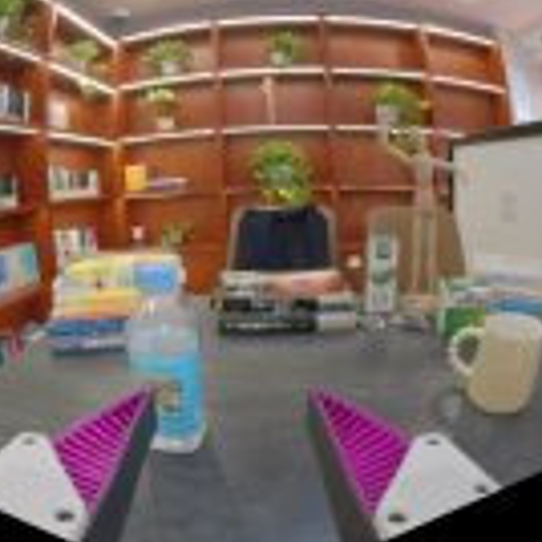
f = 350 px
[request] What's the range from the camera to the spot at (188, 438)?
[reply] 272 millimeters
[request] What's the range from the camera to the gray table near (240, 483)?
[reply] 245 millimeters
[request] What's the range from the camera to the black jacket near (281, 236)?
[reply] 1199 millimeters
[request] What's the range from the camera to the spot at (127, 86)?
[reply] 2239 millimeters
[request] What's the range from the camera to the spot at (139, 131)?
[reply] 2465 millimeters
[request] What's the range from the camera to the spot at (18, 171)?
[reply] 1584 millimeters
